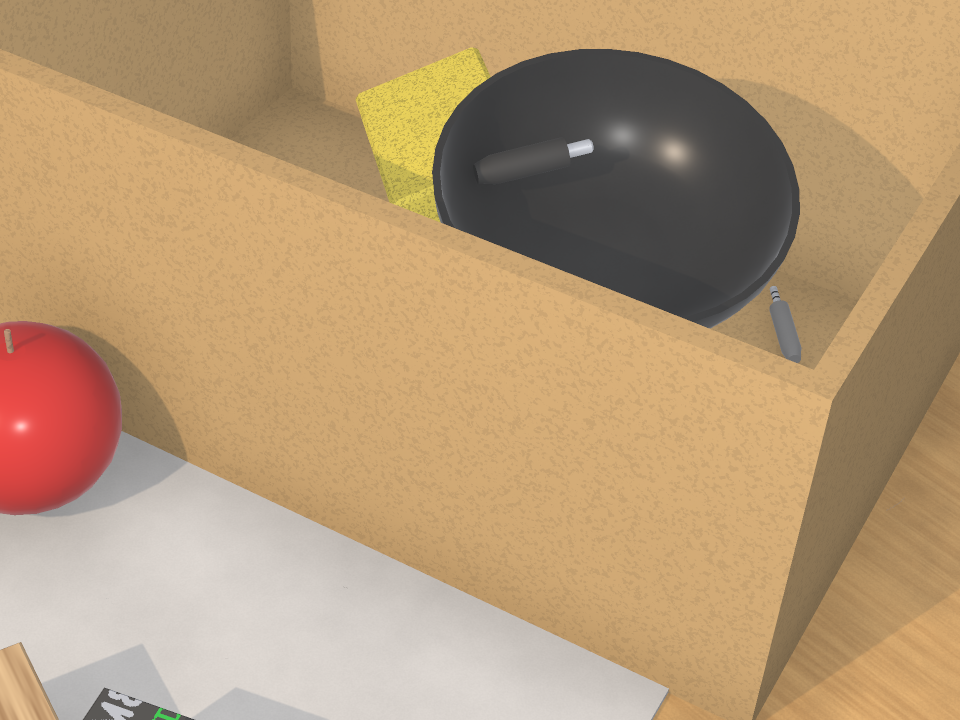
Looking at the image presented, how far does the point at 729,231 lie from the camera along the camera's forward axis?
71.7cm

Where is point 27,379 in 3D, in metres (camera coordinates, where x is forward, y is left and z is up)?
(0.682, 0.171, -0.007)

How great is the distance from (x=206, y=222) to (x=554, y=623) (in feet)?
0.656

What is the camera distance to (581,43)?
0.839 meters

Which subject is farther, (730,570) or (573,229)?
(573,229)

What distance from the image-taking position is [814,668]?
2.263 ft

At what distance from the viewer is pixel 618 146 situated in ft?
2.429

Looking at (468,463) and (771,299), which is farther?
(771,299)

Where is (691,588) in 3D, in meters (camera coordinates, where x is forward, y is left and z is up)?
(0.636, -0.075, -0.080)

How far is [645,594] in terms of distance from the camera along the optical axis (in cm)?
65.1

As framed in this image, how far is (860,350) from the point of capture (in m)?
0.569

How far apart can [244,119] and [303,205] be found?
0.314 meters

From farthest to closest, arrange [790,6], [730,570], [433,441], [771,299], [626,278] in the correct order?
[771,299], [790,6], [626,278], [433,441], [730,570]

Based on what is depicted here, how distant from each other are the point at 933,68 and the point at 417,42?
0.261 m

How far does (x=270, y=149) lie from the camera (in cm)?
91.1

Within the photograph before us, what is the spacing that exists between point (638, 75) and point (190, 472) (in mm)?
245

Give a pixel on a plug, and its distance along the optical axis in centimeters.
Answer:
(785, 327), 81.6 centimeters

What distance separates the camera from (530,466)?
64.1 centimetres
